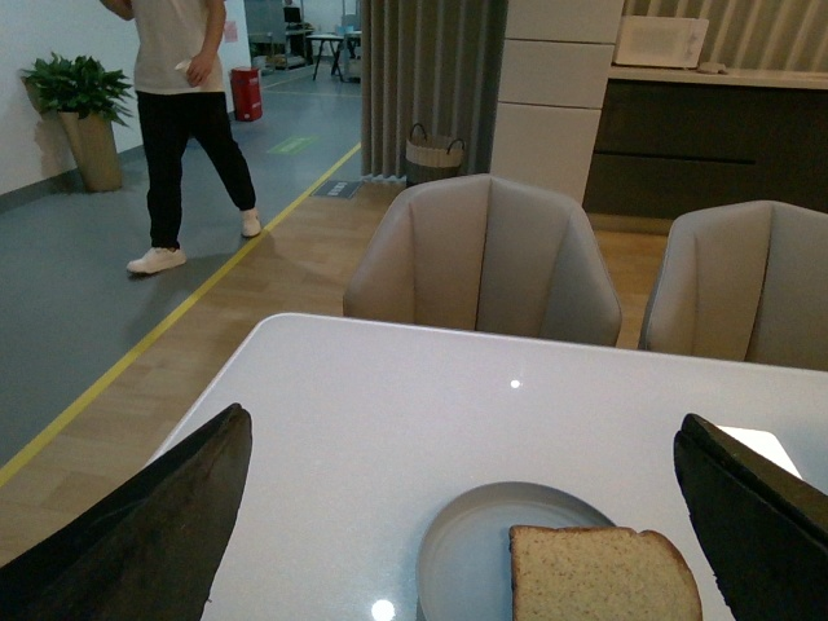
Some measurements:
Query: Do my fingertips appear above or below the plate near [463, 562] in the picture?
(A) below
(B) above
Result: B
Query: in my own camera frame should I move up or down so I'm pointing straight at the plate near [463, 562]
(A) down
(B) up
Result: A
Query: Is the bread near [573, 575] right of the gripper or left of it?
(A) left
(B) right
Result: B
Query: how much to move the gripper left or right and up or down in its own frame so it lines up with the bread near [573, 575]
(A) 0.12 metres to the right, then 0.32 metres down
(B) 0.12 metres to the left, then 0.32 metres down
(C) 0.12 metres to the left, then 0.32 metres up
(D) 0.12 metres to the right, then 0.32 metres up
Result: A
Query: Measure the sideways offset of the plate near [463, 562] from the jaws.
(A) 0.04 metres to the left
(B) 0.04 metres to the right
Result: B
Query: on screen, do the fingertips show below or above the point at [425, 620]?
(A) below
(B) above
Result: B
